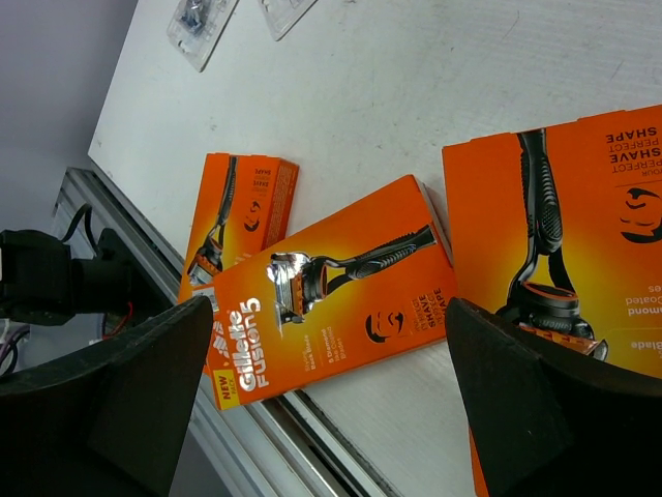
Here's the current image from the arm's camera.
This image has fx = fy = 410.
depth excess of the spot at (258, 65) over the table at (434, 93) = 11.8 cm
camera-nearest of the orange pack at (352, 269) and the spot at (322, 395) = The orange pack at (352, 269)
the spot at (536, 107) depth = 23.6 cm
